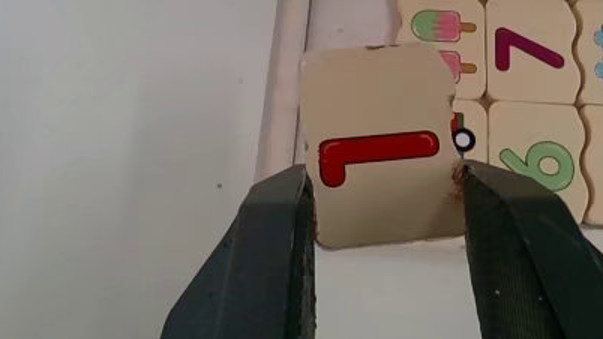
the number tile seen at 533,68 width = 26 mm
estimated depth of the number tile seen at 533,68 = 180 mm
